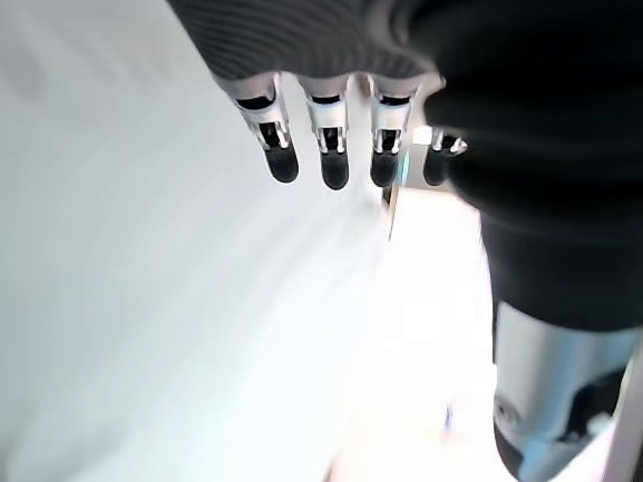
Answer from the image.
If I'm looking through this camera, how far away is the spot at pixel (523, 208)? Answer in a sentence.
It's about 73 mm away.

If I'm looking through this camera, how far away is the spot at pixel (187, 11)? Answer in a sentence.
It's about 106 mm away.

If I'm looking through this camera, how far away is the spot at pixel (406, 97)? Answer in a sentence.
It's about 150 mm away.

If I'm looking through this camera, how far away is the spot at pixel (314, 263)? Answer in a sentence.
It's about 763 mm away.

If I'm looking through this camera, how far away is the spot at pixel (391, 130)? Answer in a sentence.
It's about 145 mm away.

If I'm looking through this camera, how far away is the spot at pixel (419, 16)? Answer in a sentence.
It's about 81 mm away.

